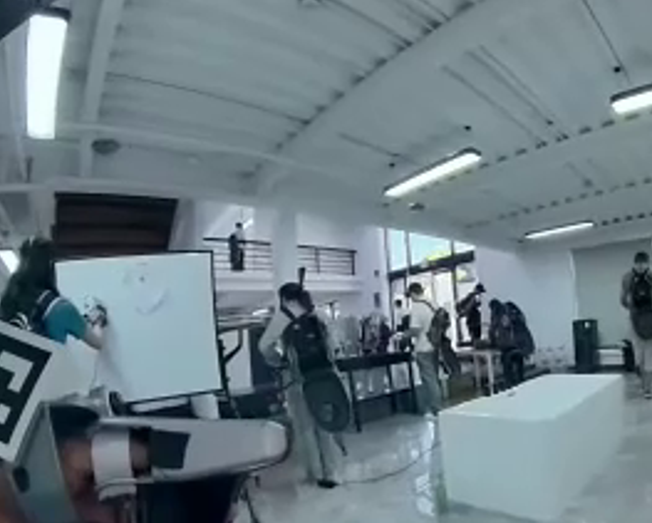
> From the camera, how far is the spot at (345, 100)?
~2.9 meters
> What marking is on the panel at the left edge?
A black-and-white square marker pattern
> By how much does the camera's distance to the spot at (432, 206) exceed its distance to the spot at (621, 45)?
~2.8 meters
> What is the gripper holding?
Nothing that can be seen
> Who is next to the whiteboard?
A person with long dark hair and a blue top is next to the whiteboard, on its left.
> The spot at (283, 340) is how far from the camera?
~2.8 meters
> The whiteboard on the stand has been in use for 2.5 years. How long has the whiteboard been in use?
2.5 years
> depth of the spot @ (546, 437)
~1.4 meters
